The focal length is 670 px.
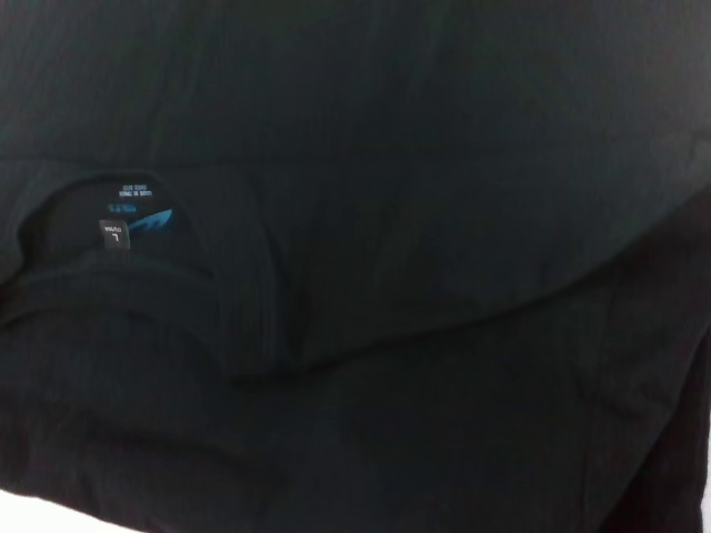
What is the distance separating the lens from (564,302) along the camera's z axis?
0.780 ft

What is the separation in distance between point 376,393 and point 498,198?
0.089 meters

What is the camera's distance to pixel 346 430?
249 millimetres

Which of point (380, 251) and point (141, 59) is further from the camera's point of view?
point (141, 59)

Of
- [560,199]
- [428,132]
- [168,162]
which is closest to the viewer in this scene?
[560,199]

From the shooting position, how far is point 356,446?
0.245 metres

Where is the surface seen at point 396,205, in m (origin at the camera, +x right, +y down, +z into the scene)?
(0.014, -0.026, 0.282)

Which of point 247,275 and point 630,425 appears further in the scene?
point 247,275

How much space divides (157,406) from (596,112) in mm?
216

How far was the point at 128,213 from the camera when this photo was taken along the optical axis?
1.142 ft

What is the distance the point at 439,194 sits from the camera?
10.82 inches

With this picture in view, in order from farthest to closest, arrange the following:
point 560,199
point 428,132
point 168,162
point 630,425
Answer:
point 168,162, point 428,132, point 560,199, point 630,425

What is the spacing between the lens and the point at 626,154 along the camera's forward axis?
0.248m

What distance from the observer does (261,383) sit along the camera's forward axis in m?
0.276

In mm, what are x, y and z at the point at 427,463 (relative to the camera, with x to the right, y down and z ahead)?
(23, 68, 235)

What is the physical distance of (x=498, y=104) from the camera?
0.279 meters

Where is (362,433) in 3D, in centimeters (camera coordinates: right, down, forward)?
(0.0, 6.0, 24.6)

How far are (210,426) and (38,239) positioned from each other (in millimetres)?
168

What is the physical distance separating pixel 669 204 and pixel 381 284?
0.355ft

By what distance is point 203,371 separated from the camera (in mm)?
290

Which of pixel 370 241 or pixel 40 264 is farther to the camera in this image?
pixel 40 264

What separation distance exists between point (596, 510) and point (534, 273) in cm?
8.1

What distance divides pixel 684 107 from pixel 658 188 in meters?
0.033
